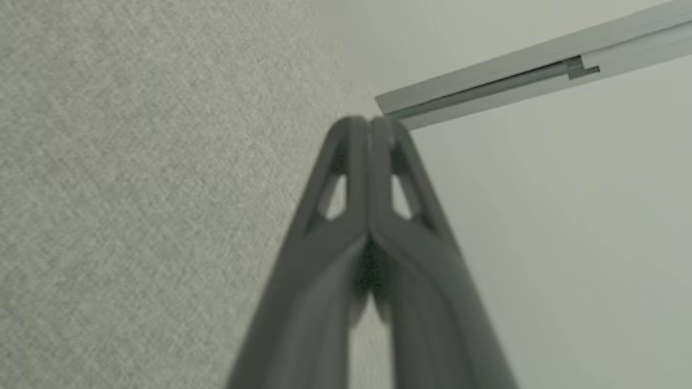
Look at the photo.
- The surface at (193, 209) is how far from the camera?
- 23.8 cm
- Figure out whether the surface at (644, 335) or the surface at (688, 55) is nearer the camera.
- the surface at (688, 55)
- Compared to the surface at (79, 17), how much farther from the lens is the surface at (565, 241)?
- 64.1 cm
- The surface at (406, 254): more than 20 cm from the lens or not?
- no
